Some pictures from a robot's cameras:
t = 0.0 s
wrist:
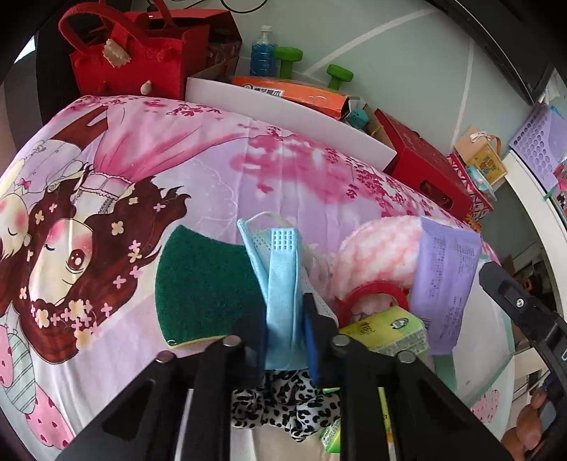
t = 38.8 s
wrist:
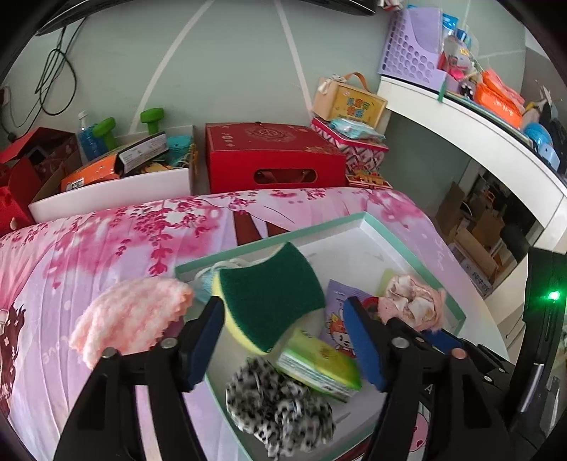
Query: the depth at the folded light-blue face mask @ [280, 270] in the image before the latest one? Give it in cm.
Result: Approximately 10.2 cm.
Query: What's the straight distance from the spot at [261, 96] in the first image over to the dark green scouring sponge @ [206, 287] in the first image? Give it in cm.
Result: Approximately 31.9 cm.
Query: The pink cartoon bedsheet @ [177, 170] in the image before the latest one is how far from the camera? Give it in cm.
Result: Approximately 19.7 cm.
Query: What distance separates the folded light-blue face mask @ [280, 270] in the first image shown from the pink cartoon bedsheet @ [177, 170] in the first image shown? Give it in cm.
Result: Approximately 16.8 cm.
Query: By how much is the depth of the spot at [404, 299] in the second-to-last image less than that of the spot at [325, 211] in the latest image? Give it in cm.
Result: 22.6 cm.
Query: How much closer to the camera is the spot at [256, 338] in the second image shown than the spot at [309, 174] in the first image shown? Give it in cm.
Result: 11.1 cm.
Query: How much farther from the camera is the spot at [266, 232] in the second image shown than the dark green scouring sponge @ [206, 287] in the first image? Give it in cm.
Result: 18.7 cm.
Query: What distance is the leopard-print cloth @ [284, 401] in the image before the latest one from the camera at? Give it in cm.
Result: Approximately 10.9 cm.
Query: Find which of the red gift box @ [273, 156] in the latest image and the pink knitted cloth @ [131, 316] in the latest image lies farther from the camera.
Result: The red gift box.
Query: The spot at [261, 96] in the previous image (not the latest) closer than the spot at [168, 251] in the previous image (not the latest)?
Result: No.
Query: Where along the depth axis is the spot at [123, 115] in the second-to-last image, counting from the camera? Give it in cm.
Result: Approximately 21.2 cm.
